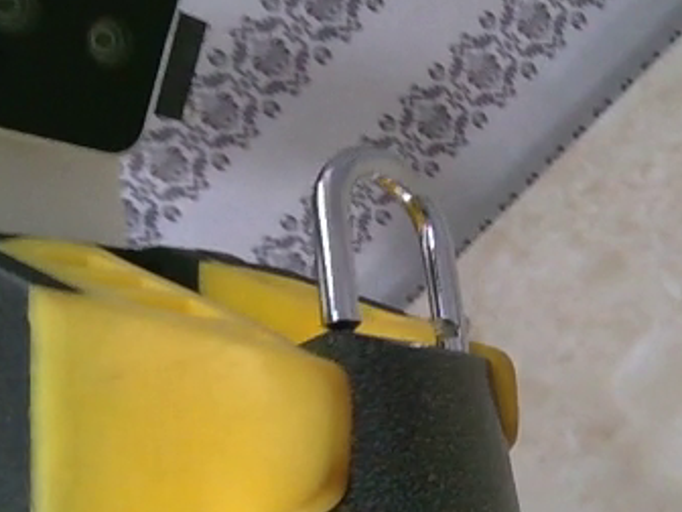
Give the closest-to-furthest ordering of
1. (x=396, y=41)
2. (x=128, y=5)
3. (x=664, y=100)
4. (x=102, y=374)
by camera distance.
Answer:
(x=102, y=374), (x=128, y=5), (x=664, y=100), (x=396, y=41)

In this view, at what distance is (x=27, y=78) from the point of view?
148 millimetres

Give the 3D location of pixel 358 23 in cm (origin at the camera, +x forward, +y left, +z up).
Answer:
(66.0, -1.6, 18.6)

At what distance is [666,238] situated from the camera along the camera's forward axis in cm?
45.5

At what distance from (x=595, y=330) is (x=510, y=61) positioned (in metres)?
0.317

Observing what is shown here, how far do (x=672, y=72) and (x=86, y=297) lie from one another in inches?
22.94

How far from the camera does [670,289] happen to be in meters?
0.423

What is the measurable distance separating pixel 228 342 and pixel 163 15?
0.300 feet

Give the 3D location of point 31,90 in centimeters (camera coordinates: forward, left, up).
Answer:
(14.9, 5.4, 2.9)

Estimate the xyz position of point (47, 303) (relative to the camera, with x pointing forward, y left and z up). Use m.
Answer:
(0.093, 0.032, -0.006)

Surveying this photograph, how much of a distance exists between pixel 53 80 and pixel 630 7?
643mm

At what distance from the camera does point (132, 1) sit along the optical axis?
15.6cm

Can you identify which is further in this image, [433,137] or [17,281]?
[433,137]

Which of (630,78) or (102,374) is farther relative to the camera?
(630,78)

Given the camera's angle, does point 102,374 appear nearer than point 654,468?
Yes

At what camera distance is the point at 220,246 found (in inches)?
27.50

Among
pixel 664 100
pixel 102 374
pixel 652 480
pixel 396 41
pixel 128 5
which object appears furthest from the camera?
pixel 396 41

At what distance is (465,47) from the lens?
67.8 cm

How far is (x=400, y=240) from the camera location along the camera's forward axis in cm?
72.0

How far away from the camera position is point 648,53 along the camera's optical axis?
0.702m

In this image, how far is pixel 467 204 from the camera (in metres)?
0.720

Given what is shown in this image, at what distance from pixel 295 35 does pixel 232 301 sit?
0.543m
